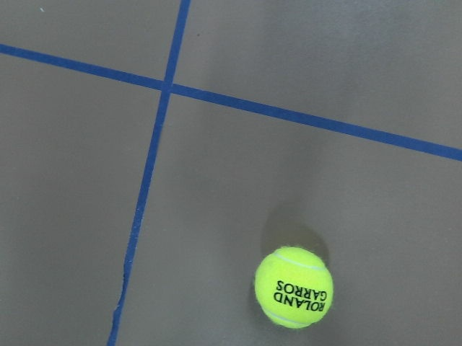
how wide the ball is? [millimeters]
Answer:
66
